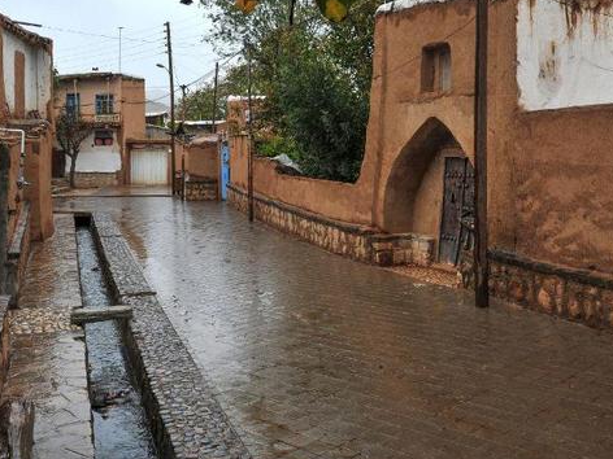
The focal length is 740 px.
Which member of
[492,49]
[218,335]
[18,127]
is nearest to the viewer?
[218,335]

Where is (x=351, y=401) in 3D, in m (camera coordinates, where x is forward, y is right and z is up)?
(6.29, 0.38, -1.47)

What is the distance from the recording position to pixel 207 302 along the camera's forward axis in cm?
1065

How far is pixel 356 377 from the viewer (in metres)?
6.94

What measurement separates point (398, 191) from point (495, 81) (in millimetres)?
3739

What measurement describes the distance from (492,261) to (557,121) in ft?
7.53

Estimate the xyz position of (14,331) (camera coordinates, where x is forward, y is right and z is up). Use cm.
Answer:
(909, -357, -125)

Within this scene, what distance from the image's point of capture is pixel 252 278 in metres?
12.7

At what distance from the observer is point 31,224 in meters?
16.8

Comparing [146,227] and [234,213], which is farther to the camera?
[234,213]

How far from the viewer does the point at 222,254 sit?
51.1ft

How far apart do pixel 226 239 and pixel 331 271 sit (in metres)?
5.52

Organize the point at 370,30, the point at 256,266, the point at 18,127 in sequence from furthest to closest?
the point at 18,127, the point at 370,30, the point at 256,266

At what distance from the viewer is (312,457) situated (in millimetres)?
5187

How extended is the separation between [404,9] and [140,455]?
9.61 meters

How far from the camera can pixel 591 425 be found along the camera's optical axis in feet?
18.4

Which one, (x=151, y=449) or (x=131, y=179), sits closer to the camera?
(x=151, y=449)

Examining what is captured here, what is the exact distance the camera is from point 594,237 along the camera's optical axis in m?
8.85

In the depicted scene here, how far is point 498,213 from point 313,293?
9.87 ft

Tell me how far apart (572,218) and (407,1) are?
18.3 feet

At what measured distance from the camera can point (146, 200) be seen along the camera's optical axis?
3188 cm

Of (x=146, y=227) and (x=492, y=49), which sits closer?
(x=492, y=49)

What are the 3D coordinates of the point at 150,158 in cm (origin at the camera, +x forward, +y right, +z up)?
(4477, -950, 430)
